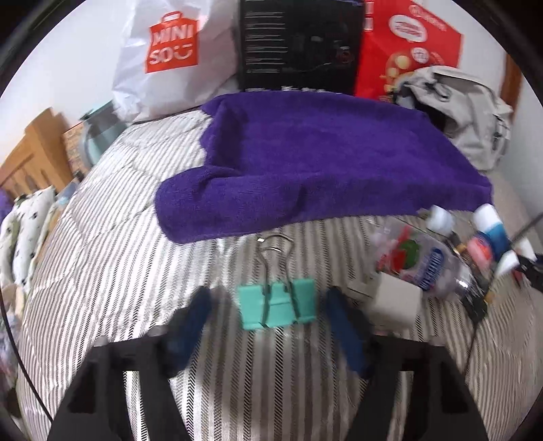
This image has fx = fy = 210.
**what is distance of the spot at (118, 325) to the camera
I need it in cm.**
10.5 centimeters

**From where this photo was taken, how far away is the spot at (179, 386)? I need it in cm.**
8.8 centimeters

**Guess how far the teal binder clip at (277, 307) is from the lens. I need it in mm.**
109 millimeters

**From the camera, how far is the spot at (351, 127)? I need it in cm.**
24.3 centimeters

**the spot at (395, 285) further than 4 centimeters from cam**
Yes

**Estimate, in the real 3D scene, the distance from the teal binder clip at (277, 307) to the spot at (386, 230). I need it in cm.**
7.8 centimeters

